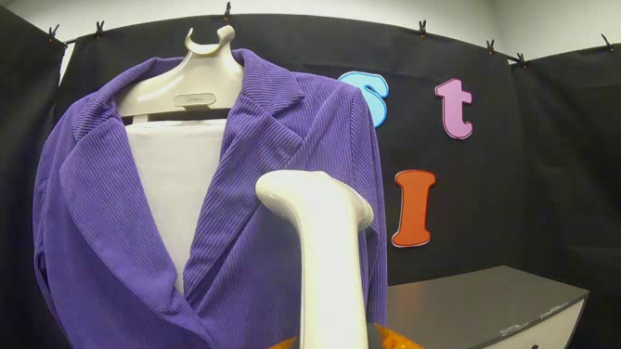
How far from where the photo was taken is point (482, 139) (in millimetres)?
1227

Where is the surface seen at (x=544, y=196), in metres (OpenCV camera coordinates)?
(1.131, 0.079, 1.160)

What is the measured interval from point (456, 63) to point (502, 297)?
1224 millimetres

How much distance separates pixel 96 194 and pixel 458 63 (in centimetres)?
151.0

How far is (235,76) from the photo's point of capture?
0.35 metres

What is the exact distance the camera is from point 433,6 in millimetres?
1741

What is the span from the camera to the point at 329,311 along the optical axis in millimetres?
106

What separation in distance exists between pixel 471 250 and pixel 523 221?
39.5cm

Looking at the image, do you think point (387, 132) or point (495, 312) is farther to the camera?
point (387, 132)

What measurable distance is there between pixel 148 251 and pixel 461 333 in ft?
1.59

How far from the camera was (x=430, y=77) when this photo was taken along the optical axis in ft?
3.97

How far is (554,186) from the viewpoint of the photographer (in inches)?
43.90

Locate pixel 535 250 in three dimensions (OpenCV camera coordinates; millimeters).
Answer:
(1102, 391, 1151)

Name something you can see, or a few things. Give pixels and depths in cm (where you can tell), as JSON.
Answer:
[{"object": "cream hanger", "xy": [191, 85]}, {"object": "purple corduroy jacket", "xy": [126, 239], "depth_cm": 26.3}, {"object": "garment steamer", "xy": [326, 276], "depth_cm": 11.8}, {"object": "grey cabinet", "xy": [488, 313], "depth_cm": 45.8}]

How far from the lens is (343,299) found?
110 millimetres

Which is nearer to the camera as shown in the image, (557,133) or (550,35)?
(557,133)

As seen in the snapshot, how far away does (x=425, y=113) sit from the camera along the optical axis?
1.18 meters
